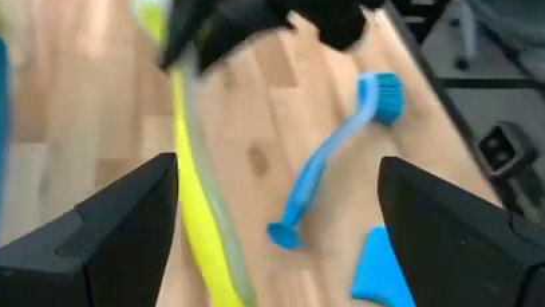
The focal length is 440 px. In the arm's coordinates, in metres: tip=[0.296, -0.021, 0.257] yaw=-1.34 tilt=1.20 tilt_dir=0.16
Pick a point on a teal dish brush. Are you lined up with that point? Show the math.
Teal dish brush: at (380, 99)
Going straight down, the gripper lands: below the image
Gap right in the image ≈ 0.174 m
Gap up in the image ≈ 0.295 m
Image right, in the arm's axes = (cos(yaw), sin(yaw)) = (cos(-1.34), sin(-1.34)) = (0.229, -0.973)
Image up, in the arm's axes = (-sin(yaw), cos(yaw)) = (0.973, 0.229)
Move = gap right * image right + gap up * image up = 0.174 * (0.229, -0.973) + 0.295 * (0.973, 0.229) = (0.327, -0.102) m
New position = tip + move = (0.296, -0.021) + (0.327, -0.102) = (0.623, -0.123) m
Length of the move = sqrt(0.327^2 + (-0.102)^2) = 0.343 m
Lined up (within 0.02 m)? 0.343 >= 0.02, so no
